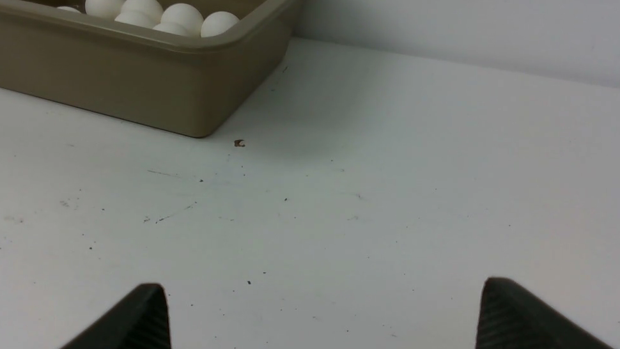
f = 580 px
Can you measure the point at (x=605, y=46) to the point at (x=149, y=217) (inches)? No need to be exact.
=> Close to 17 inches.
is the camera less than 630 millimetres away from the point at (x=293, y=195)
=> yes
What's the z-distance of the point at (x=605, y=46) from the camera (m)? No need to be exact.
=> 0.53 metres or so.
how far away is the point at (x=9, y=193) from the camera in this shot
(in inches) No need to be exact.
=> Somewhere near 15 inches.
